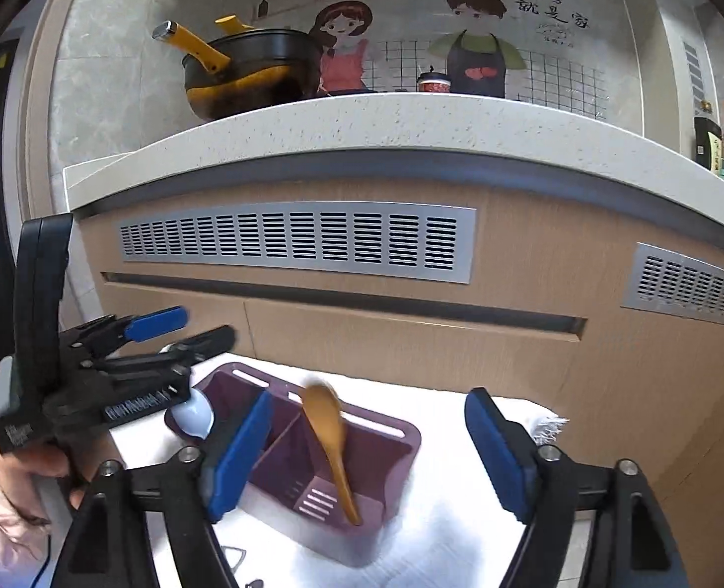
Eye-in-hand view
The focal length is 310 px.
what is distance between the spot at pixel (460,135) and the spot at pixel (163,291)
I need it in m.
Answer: About 0.504 m.
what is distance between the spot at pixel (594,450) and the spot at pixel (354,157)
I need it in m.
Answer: About 0.559 m.
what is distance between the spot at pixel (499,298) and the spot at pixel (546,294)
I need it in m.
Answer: About 0.055 m.
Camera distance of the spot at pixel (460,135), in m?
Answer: About 0.229 m.
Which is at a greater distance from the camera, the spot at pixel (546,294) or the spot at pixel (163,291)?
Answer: The spot at pixel (163,291).
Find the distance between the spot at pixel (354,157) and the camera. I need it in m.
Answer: About 0.288 m.
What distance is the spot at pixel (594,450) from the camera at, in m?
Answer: About 0.347 m.
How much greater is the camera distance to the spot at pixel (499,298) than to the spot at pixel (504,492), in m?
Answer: About 0.234 m.
